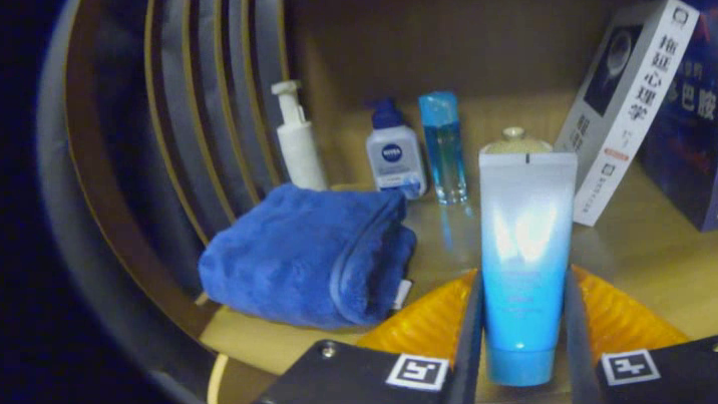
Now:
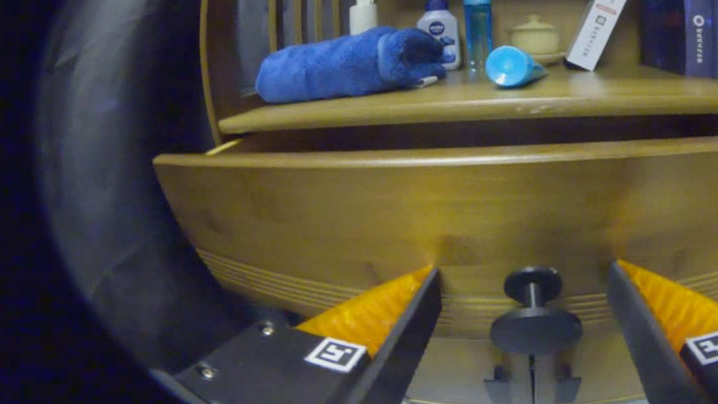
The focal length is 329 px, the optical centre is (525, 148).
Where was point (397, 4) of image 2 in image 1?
[338, 99]
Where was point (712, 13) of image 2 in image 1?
out of view
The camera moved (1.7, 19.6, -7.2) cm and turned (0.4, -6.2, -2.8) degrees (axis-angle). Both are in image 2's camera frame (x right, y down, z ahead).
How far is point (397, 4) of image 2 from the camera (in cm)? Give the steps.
In image 1: (338, 99)
Lens distortion: too large to triangulate
Estimated depth ≈ 47.7 cm
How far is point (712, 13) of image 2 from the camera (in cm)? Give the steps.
In image 1: out of view, so can't triangulate
Estimated depth ≈ 29.3 cm
